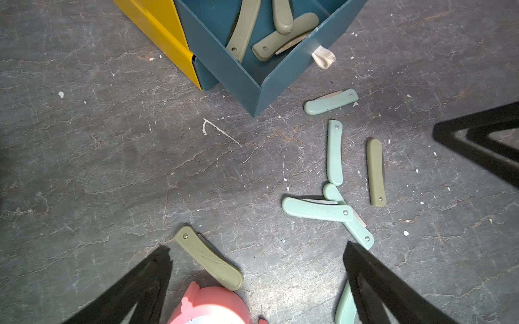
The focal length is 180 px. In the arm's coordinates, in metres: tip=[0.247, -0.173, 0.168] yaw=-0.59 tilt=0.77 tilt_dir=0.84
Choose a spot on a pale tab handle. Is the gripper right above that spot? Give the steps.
Pale tab handle: pixel (323, 56)
Where the gripper would land: (242, 230)
Gap right in the image ~ 0.073 m
Gap up in the image ~ 0.167 m
Image right, in the arm's axes = (cos(yaw), sin(yaw)) = (cos(-0.59), sin(-0.59)) = (0.831, -0.556)
Image up, in the arm's axes = (-sin(yaw), cos(yaw)) = (0.556, 0.831)
Move = gap right * image right + gap up * image up = 0.073 * (0.831, -0.556) + 0.167 * (0.556, 0.831) = (0.154, 0.098) m
New position = tip + move = (0.247, -0.173) + (0.154, 0.098) = (0.401, -0.075) m
Length of the move = sqrt(0.154**2 + 0.098**2) = 0.183 m
Lined up (within 0.02 m)? 0.183 >= 0.02, so no
